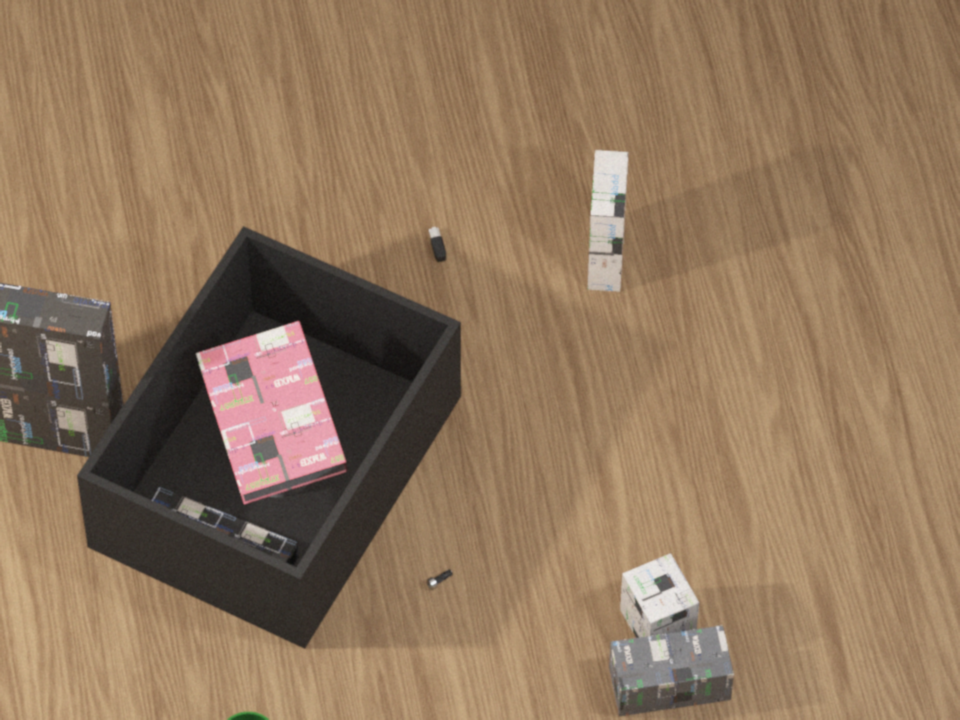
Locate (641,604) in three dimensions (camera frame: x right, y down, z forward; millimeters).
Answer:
(190, 287, 5094)

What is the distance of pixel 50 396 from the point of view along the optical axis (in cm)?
519.8

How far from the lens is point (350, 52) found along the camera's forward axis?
5.633 meters

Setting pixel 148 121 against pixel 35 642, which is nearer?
pixel 35 642

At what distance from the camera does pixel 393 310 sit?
206.39 inches

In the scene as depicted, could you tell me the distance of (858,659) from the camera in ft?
16.917

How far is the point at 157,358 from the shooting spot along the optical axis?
5180 millimetres

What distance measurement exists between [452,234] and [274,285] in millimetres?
270

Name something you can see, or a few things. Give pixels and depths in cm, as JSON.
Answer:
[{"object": "book", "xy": [272, 412], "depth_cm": 516.0}]

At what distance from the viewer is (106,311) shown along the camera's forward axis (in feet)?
16.671

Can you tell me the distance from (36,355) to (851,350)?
1022mm

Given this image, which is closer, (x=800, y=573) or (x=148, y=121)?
(x=800, y=573)

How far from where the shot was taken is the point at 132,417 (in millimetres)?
5157

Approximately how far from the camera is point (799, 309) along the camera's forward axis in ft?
17.788

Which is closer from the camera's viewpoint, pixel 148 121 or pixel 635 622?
pixel 635 622

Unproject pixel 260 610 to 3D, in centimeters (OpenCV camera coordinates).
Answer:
(-26.0, 29.7, 513.8)

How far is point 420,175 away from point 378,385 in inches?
12.66

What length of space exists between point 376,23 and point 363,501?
2.632 ft
